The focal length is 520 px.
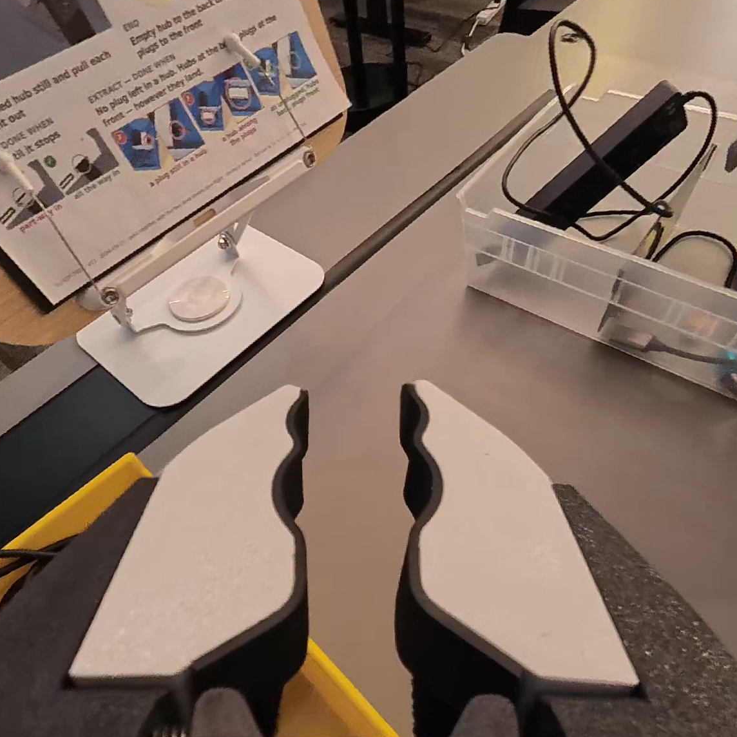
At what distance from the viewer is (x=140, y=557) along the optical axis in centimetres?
7.4

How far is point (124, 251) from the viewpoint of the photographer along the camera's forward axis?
14.21 inches

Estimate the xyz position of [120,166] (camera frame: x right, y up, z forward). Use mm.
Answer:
(-163, 130, 355)

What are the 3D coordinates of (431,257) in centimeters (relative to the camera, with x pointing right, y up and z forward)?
(6.6, 11.3, 55.9)

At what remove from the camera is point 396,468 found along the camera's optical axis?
40.6cm

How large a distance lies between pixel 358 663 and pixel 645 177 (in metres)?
0.57

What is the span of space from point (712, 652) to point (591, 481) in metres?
0.35

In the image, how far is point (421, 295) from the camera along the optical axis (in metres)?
0.53

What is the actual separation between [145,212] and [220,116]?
0.09 metres

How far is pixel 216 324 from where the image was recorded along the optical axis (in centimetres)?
51.3

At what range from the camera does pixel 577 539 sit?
0.264 ft

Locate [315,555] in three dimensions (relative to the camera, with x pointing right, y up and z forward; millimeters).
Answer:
(-38, -138, 367)

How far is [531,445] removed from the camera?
40.9 cm

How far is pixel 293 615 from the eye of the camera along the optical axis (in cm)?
6.7

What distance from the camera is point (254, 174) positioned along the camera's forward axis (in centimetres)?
41.5
